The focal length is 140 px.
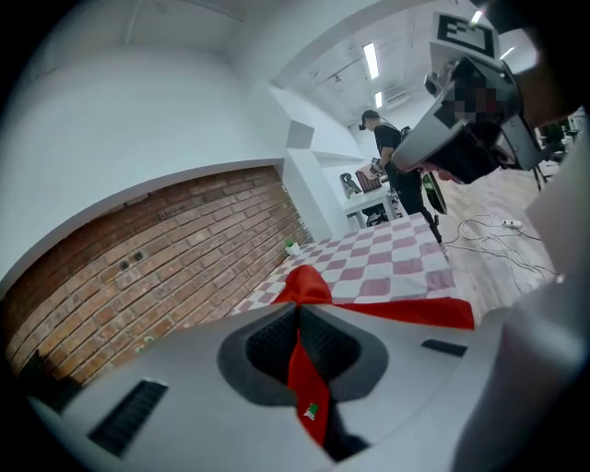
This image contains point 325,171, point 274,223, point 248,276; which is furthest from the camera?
point 325,171

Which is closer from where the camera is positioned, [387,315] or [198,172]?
[387,315]

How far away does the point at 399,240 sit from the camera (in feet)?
1.488

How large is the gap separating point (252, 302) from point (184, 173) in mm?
669

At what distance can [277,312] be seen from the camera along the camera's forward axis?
0.089 meters

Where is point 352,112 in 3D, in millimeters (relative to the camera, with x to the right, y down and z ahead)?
(1869, -4062, 3506)

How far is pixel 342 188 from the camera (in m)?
2.183

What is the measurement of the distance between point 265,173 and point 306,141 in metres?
0.523

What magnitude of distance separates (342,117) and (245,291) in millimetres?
5484

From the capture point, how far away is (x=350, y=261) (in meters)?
0.517

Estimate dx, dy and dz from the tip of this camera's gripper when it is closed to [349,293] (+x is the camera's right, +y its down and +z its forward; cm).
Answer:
(14.7, 11.5, 25.7)

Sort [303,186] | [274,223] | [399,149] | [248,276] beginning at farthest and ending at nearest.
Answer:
1. [303,186]
2. [274,223]
3. [248,276]
4. [399,149]

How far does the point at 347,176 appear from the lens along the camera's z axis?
2316 mm

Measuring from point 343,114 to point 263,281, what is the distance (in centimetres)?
529.3

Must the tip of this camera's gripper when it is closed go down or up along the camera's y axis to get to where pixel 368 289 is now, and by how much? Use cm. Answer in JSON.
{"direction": "down", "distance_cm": 9.6}

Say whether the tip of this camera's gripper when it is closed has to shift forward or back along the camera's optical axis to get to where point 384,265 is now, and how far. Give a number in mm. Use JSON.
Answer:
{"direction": "forward", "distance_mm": 280}

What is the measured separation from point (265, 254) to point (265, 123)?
3.393 feet

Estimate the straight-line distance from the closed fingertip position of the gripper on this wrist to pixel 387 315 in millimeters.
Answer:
253

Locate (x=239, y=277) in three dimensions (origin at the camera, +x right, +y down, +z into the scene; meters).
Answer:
(-0.299, 0.223, 0.691)

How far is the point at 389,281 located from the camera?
0.321 metres

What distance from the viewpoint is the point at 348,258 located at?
54.3cm

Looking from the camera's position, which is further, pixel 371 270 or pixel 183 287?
pixel 183 287

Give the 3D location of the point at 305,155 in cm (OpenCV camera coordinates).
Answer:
(8.8, -71.7, 114.9)

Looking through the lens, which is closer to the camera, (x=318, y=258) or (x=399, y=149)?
(x=399, y=149)

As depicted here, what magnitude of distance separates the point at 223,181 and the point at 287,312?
879 millimetres

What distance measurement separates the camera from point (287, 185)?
1.133 m

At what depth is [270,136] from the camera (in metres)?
0.976
